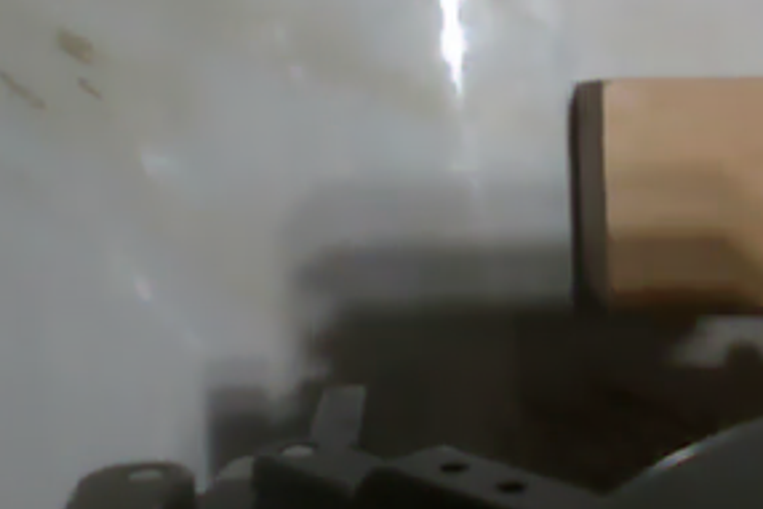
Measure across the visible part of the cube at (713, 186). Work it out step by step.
True size ≈ 4.7 cm
Endpoints: (713, 78), (713, 305)
Size in the image = 305 − 78 = 227 px
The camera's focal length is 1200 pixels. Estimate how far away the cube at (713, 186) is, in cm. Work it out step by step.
Depth = focal length × true size ÷ size in the image = 1200 × 4.7 ÷ 227 = 24.8 cm
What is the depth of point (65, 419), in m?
0.298
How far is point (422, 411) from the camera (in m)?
0.298
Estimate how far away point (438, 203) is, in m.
0.299
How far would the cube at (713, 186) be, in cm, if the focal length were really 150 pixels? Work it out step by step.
Depth = focal length × true size ÷ size in the image = 150 × 4.7 ÷ 227 = 3.1 cm
